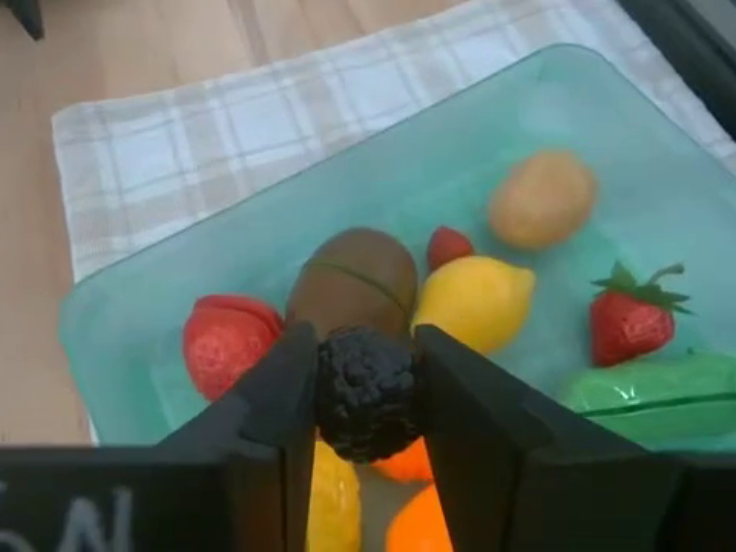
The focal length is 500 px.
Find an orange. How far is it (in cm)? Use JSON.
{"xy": [419, 529], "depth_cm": 16.9}
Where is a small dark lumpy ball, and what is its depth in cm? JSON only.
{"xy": [368, 384], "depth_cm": 9.4}
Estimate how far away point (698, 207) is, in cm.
22.2
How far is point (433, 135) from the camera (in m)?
0.227
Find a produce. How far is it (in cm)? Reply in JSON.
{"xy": [542, 201], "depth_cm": 22.6}
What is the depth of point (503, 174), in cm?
26.2
